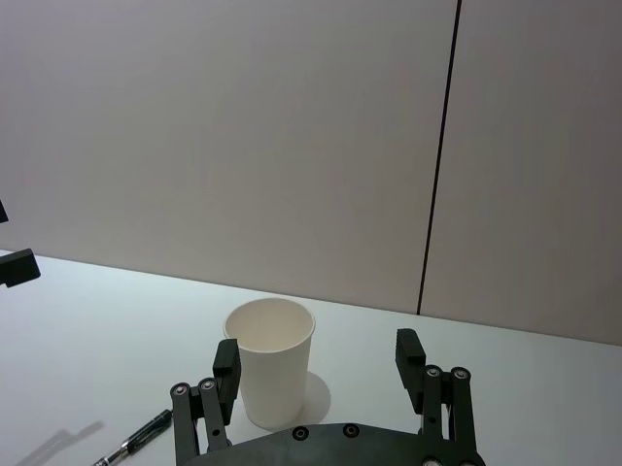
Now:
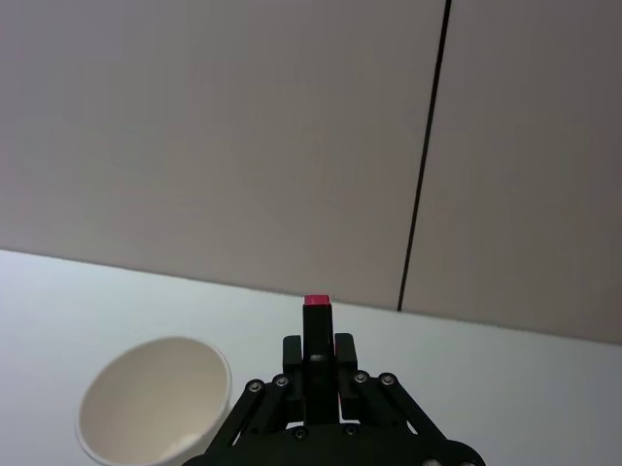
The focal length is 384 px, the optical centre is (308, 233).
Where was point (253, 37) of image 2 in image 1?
[320, 115]
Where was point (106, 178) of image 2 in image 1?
[201, 209]
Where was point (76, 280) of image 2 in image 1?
[165, 287]
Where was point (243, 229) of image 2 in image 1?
[300, 248]
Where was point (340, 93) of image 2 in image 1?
[376, 151]
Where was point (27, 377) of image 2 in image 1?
[142, 346]
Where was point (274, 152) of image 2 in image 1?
[328, 190]
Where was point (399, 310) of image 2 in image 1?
[418, 314]
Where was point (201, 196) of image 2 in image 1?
[271, 222]
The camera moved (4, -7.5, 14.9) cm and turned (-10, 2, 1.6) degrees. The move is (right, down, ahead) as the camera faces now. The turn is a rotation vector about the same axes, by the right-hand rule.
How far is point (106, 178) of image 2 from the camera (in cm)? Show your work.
In image 1: (201, 209)
Lens distortion: small
With the camera's turn undone = (201, 209) rotated by (10, -2, -1.6) degrees = (182, 143)
Disparity in x = 182 − 106 = 76 px
Pixels from centre = 182 − 308 = -126 px
Depth = (focal length × move right − pixels from centre × move ahead) ÷ disparity = (384 × 4 − (-126) × 14.9) ÷ 76 = (1536 − (-1877.4)) ÷ 76 = 3413.4 ÷ 76 = 44.9 cm
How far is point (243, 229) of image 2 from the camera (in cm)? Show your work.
In image 1: (300, 248)
Lens distortion: small
With the camera's turn undone = (300, 248) rotated by (10, -2, -1.6) degrees = (286, 181)
Disparity in y = 181 − 229 = -48 px
Pixels from centre = 181 − 233 = -52 px
Depth = (focal length × move down − pixels from centre × move ahead) ÷ disparity = (384 × (-7.5) − (-52) × 14.9) ÷ (-48) = (-2880 − (-774.8)) ÷ (-48) = -2105.2 ÷ (-48) = 43.9 cm
